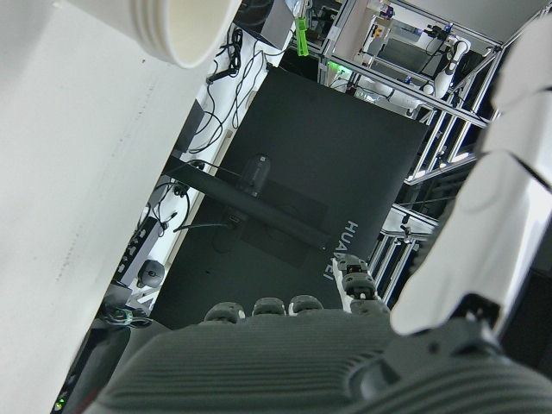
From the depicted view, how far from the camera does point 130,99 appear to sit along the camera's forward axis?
1.354 feet

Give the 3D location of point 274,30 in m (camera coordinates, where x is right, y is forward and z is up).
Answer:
(-0.005, 0.809, 0.363)

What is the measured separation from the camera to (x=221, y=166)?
29.54 inches

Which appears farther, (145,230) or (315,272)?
(145,230)

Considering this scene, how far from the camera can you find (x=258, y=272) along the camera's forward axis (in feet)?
2.30

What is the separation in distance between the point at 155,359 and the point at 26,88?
0.26m

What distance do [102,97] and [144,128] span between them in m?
0.10

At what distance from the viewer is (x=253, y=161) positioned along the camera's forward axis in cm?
73.2

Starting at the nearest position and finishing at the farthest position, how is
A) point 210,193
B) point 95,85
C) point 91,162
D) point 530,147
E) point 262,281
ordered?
point 530,147, point 95,85, point 91,162, point 210,193, point 262,281

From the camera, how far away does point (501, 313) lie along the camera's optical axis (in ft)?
0.33

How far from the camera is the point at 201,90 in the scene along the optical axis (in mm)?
773

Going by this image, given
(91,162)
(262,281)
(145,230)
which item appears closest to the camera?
(91,162)

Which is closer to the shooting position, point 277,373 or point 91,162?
point 277,373

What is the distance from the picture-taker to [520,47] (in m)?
0.18

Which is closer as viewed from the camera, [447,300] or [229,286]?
[447,300]

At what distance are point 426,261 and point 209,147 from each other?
848 mm

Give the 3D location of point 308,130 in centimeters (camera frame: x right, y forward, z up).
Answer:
(5.7, 72.9, 14.4)

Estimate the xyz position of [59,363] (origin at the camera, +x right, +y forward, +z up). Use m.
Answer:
(-0.285, 0.521, -0.201)

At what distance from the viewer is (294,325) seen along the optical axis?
5.00 inches

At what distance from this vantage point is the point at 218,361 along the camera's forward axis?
0.11 metres

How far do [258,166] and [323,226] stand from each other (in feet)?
0.53

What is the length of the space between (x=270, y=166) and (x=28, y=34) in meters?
0.49
